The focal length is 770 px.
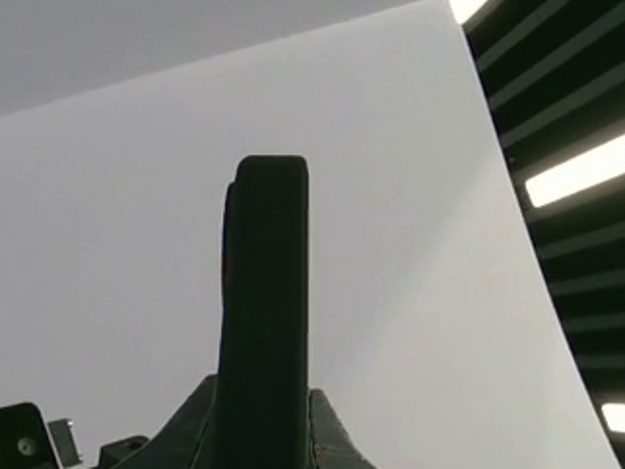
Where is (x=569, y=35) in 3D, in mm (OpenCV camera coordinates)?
(841, -646, 2585)

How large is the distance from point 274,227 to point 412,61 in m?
0.91

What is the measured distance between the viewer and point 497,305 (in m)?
0.96

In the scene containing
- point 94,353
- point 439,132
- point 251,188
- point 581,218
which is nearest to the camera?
point 251,188

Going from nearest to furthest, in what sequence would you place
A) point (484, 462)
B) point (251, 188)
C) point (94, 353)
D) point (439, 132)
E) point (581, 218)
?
point (251, 188)
point (94, 353)
point (484, 462)
point (439, 132)
point (581, 218)

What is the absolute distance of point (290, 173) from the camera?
0.12 m

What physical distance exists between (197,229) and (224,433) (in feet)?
2.53

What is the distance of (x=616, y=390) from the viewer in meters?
2.94

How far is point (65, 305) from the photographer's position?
31.37 inches

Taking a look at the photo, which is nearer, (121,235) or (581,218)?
(121,235)

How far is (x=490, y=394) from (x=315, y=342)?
234mm

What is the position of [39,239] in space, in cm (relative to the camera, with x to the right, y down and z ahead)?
(-28.9, 0.5, 80.4)

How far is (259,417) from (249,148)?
2.663ft

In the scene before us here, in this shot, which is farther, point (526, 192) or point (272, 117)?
point (526, 192)

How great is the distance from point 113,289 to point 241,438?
751mm

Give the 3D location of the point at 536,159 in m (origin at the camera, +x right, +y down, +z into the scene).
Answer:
(0.865, -0.284, 3.009)

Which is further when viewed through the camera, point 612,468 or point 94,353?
point 612,468

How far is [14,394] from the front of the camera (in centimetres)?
76.4

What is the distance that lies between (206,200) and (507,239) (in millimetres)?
388

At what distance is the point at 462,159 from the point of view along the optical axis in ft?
3.22

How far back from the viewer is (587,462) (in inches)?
37.35

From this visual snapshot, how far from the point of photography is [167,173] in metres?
0.86

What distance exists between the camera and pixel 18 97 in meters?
0.79
